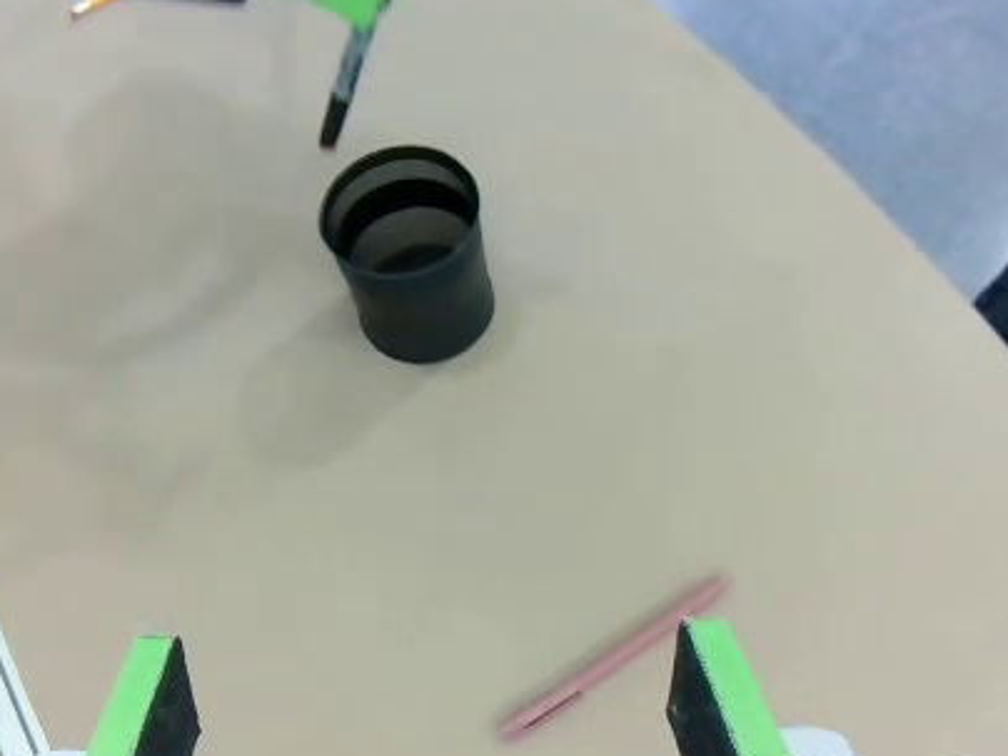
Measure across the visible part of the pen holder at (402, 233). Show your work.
Real span ~ 12.0 cm
Opposite edges: (374, 153), (459, 350)
Span in the image = sqrt((459 - 374)**2 + (350 - 153)**2) = 215 px
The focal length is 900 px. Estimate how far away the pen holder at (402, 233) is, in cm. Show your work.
Distance = focal length * real span / span in the image = 900 * 12.0 / 215 = 50.2 cm
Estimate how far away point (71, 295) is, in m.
0.585
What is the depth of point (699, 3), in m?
1.890
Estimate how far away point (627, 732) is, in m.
0.424
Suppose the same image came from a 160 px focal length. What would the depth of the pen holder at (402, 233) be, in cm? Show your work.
Distance = focal length * real span / span in the image = 160 * 12.0 / 215 = 8.9 cm
